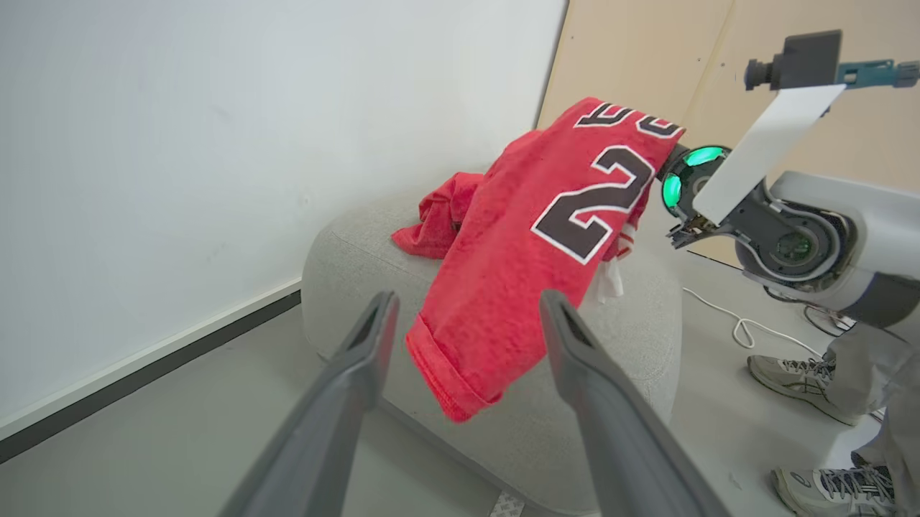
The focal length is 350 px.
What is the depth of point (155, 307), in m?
0.57
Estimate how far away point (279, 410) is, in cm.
61.2
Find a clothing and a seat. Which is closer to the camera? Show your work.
Clothing: pixel (503, 251), depth ~ 25.0 cm
Seat: pixel (338, 265), depth ~ 51.0 cm
Comparison: 25.0 < 51.0
Closer to the camera: clothing
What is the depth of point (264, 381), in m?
0.66
